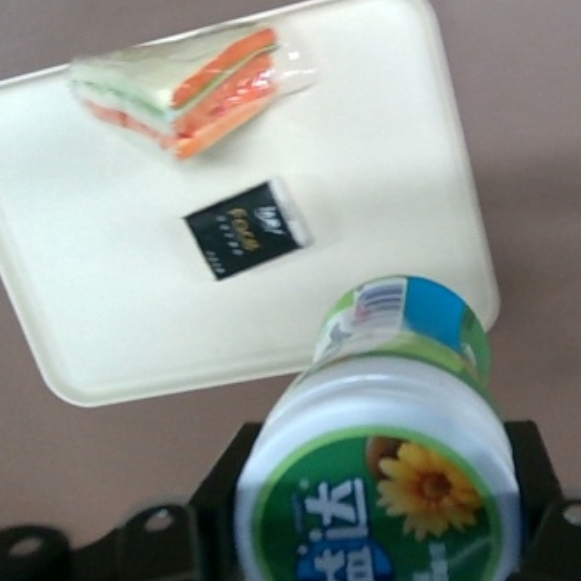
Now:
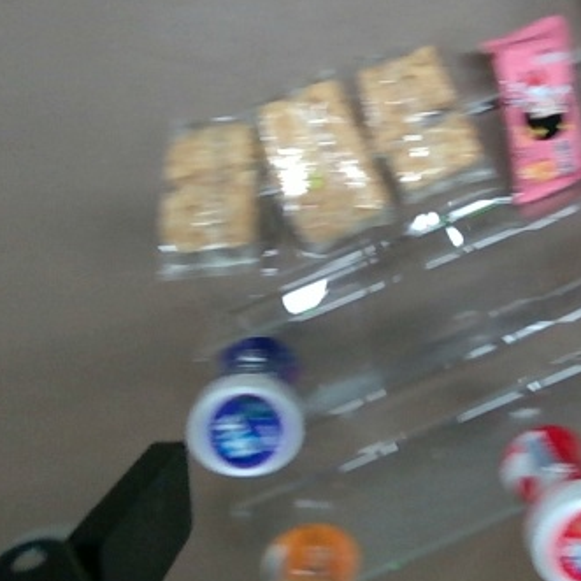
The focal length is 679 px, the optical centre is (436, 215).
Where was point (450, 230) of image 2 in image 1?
out of view
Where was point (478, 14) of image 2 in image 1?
out of view
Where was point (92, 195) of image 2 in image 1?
out of view
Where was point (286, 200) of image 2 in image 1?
out of view
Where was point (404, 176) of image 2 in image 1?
out of view
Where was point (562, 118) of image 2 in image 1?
out of view
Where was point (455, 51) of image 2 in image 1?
out of view
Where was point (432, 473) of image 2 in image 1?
out of view
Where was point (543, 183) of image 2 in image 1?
out of view
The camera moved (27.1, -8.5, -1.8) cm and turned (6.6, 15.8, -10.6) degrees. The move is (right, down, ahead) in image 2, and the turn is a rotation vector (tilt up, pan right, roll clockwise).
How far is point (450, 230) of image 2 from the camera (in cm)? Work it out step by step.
In image 1: out of view, so can't triangulate
Depth ≈ 53.9 cm
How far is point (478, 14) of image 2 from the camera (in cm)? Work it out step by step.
In image 1: out of view, so can't triangulate
Depth ≈ 51.7 cm
